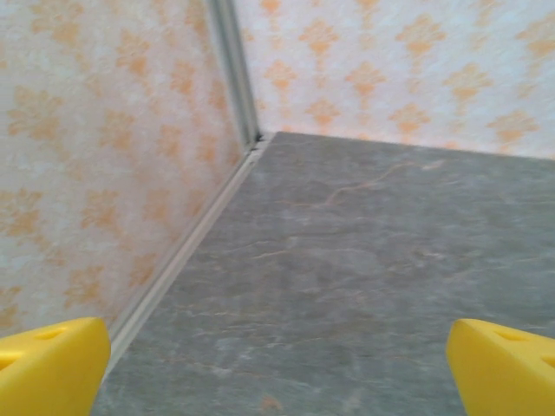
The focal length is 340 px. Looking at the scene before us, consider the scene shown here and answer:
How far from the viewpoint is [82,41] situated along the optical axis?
34.7 cm

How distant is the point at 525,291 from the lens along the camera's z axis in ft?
1.15

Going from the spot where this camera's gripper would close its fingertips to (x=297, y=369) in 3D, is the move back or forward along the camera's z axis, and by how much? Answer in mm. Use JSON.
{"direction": "forward", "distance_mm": 237}

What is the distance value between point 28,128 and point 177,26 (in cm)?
25.1

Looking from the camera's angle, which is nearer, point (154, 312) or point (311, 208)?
point (154, 312)

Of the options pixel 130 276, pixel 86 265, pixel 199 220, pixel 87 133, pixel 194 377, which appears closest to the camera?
pixel 194 377

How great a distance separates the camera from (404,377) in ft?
1.02

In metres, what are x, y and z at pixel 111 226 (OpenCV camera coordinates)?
(-0.202, 0.022, 0.423)

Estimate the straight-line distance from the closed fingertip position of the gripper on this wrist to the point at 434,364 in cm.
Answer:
28.8

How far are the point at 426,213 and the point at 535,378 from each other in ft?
1.35

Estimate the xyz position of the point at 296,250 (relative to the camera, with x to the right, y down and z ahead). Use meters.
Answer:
(0.029, 0.054, 0.435)

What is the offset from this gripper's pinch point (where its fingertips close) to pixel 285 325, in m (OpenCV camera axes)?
(0.012, 0.090, 0.271)

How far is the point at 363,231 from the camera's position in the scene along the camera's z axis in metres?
0.44

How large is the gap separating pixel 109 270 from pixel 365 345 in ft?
1.05

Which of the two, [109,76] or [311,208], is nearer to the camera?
[109,76]

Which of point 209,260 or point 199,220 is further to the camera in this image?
point 199,220

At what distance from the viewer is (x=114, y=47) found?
0.38m

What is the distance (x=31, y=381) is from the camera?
6.6cm

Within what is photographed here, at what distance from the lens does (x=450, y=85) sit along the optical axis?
0.48 metres

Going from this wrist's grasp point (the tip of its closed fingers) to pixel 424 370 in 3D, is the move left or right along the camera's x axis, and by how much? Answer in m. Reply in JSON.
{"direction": "right", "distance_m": 0.138}

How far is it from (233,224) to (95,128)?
0.21 metres

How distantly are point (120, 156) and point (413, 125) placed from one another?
437 mm

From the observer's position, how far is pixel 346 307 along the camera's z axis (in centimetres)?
36.9

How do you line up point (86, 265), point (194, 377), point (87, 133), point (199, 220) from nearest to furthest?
1. point (194, 377)
2. point (87, 133)
3. point (86, 265)
4. point (199, 220)

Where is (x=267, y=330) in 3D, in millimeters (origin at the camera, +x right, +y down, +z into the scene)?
(-6, 130, 364)

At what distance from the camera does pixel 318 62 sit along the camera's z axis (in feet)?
1.77

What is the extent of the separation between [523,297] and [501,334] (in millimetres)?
339
